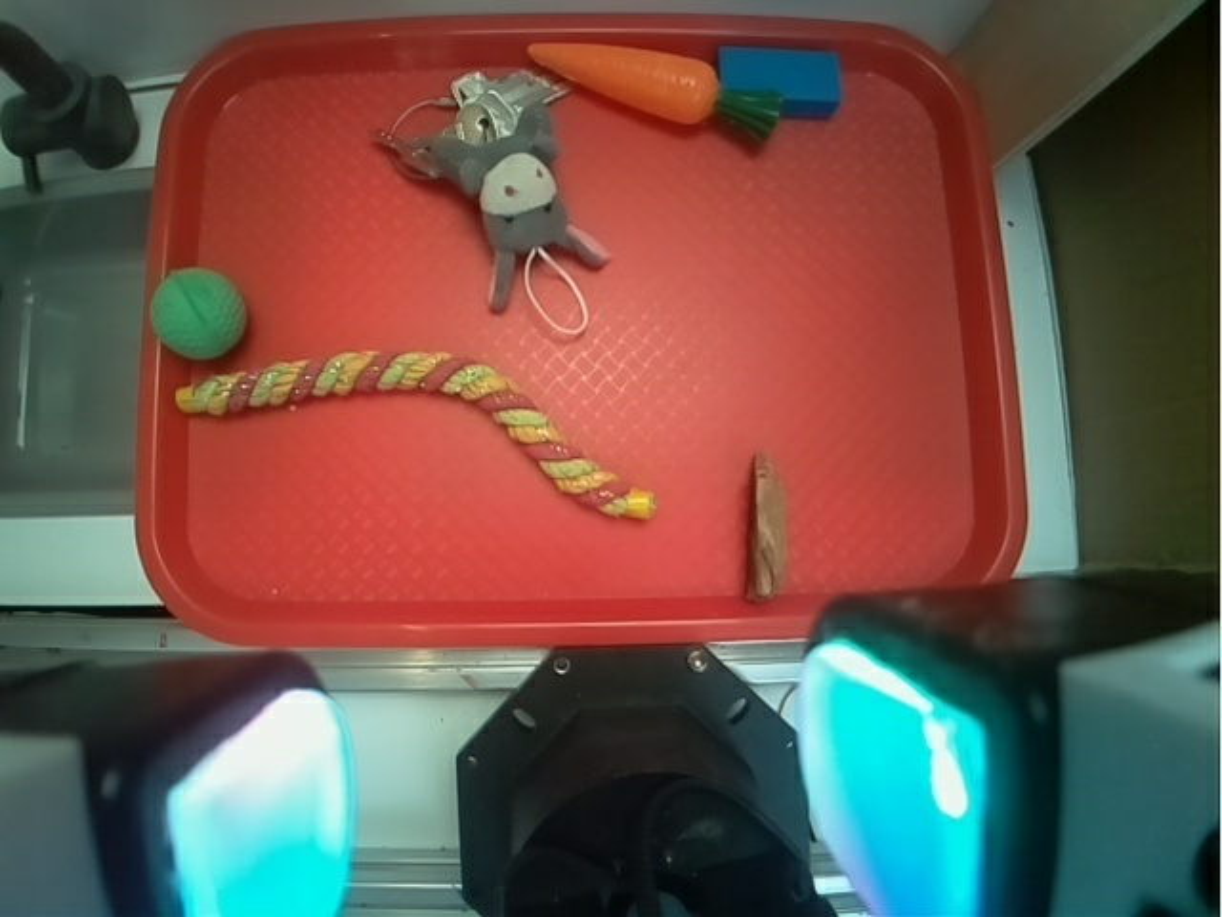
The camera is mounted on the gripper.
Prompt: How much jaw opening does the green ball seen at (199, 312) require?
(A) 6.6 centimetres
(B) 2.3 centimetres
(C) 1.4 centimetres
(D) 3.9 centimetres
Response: (D)

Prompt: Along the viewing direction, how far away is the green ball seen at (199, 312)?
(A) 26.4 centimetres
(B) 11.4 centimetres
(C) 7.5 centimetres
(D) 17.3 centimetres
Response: (A)

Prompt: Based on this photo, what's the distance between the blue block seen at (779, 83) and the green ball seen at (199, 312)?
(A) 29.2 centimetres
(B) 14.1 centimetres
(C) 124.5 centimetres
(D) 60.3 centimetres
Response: (A)

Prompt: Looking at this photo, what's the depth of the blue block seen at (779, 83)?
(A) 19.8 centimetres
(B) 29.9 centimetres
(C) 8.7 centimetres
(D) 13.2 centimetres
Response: (B)

